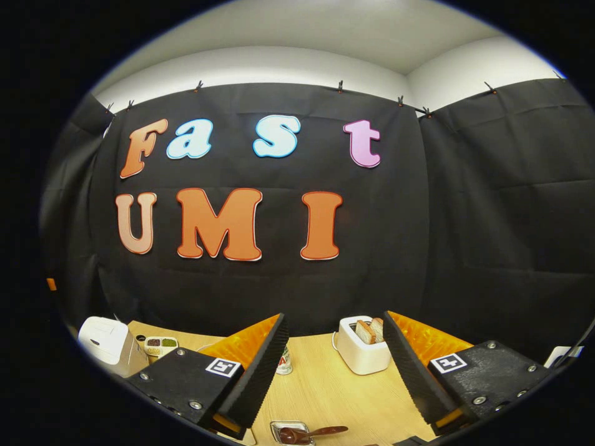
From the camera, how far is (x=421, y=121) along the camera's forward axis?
102.1 centimetres

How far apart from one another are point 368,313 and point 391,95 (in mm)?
2115

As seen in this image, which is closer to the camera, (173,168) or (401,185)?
(173,168)

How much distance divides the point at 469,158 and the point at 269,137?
101.3cm

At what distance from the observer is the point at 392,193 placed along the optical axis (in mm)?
923

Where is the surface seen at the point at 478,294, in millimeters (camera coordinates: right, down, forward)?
(879, 410, 645)

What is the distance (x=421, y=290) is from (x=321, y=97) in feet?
4.398

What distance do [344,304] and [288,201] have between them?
592 millimetres

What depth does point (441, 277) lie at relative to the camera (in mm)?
883

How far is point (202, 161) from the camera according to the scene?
2.500ft

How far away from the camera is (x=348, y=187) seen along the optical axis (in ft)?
2.877

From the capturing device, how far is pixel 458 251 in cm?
80.1

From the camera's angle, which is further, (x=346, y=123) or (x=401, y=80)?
(x=401, y=80)

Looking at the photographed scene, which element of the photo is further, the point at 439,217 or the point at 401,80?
the point at 401,80

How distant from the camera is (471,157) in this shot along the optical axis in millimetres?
713

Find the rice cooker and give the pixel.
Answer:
(107, 341)

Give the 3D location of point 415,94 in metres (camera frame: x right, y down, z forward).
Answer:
(1.124, -1.535, 1.418)

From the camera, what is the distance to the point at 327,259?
0.853 meters
